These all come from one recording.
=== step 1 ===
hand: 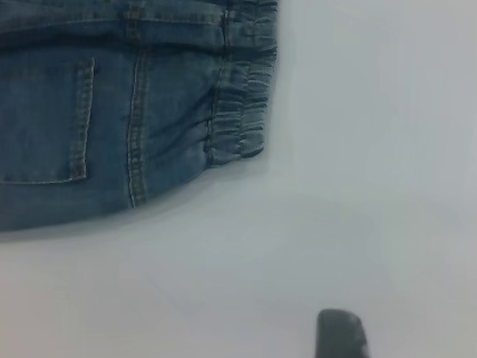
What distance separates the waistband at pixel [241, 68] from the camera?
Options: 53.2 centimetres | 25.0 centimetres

53.2 centimetres

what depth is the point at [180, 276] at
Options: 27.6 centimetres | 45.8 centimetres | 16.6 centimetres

45.8 centimetres

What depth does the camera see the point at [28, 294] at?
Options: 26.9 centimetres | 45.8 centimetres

45.8 centimetres

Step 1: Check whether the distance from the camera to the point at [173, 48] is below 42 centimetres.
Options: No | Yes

No

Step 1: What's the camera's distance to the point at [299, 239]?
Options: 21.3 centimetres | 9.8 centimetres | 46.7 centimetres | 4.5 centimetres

46.7 centimetres

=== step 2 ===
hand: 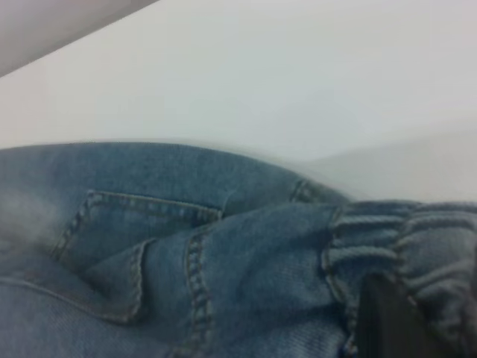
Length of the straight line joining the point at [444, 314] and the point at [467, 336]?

1.0 centimetres.

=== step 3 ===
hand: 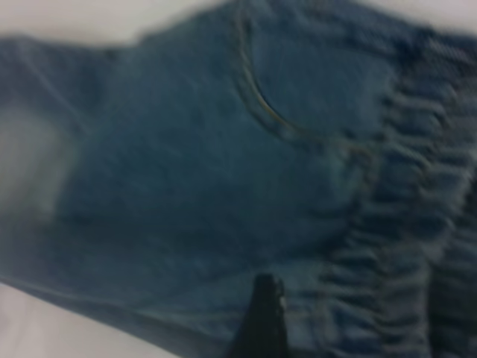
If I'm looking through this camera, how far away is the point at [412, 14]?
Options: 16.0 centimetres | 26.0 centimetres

26.0 centimetres

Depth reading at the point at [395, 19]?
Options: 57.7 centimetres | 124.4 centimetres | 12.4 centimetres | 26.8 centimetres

26.8 centimetres

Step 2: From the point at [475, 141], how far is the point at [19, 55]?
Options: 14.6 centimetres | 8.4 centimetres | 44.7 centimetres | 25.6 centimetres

44.7 centimetres

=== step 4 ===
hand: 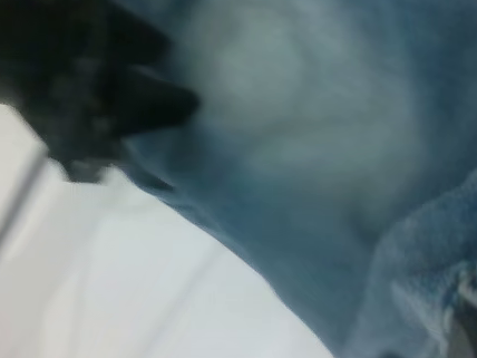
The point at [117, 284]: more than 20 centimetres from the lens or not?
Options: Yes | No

Yes

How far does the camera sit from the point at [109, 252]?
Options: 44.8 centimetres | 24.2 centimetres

44.8 centimetres

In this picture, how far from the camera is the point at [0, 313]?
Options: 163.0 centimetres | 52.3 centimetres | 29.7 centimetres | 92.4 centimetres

52.3 centimetres

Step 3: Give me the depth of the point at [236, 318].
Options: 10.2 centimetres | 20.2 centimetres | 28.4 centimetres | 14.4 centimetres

28.4 centimetres

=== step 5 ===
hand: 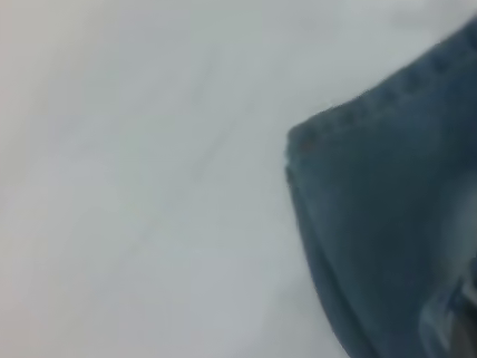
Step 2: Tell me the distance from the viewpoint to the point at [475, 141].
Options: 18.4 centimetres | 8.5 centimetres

18.4 centimetres

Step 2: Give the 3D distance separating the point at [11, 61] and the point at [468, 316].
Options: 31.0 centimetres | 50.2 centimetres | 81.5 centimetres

50.2 centimetres

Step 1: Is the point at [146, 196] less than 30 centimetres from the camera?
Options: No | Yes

No

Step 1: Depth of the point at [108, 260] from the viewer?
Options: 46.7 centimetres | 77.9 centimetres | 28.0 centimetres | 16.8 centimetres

46.7 centimetres

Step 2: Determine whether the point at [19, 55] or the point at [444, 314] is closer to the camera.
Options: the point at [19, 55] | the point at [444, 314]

the point at [444, 314]

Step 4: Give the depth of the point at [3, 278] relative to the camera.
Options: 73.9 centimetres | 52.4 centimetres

52.4 centimetres

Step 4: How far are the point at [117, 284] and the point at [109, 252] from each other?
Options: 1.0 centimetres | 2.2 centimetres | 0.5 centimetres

2.2 centimetres

